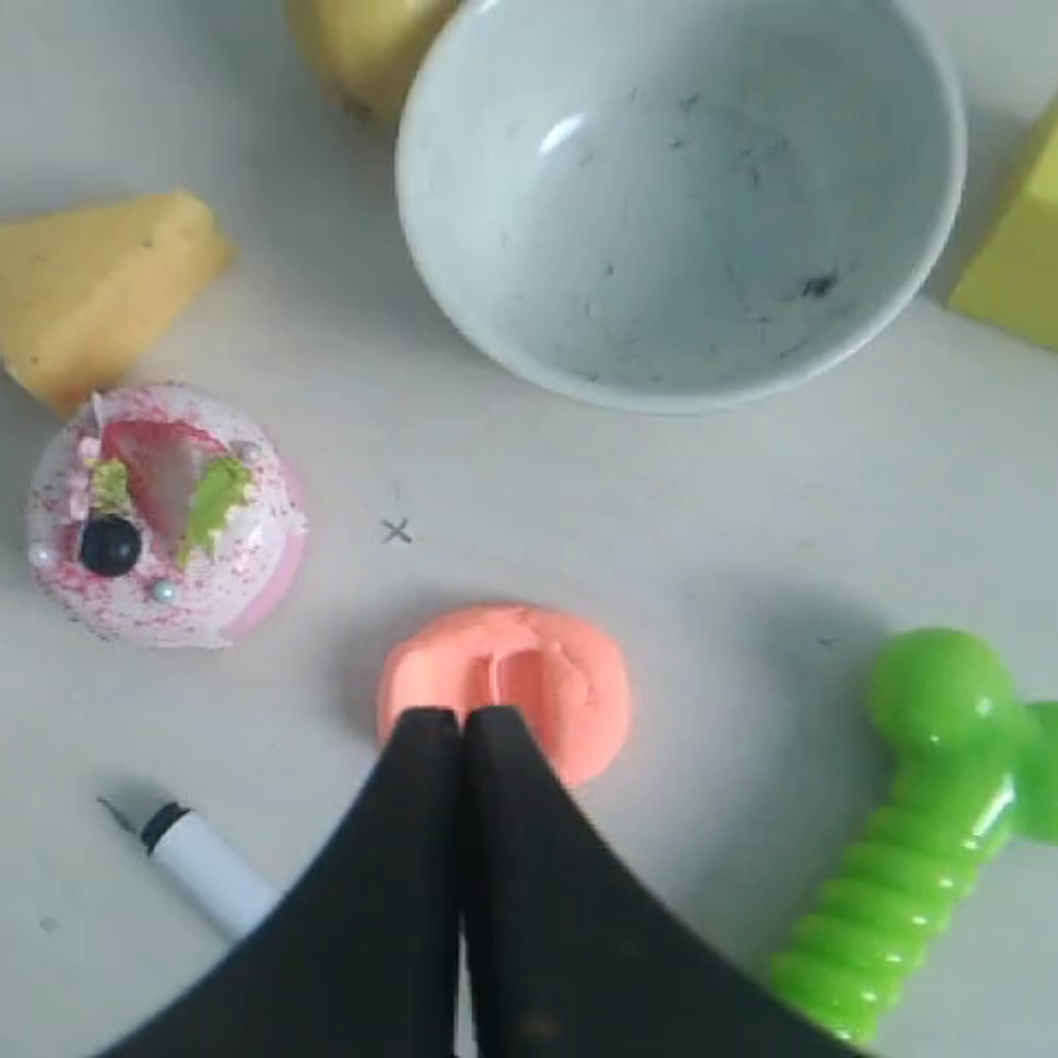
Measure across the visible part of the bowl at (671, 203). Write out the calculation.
True size ≈ 12.4 cm
Opposite edges: (400, 206), (957, 206)
Size in pixels = 957 − 400 = 557 px
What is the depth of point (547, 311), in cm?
29.3
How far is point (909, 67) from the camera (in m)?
0.25
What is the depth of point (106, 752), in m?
0.29
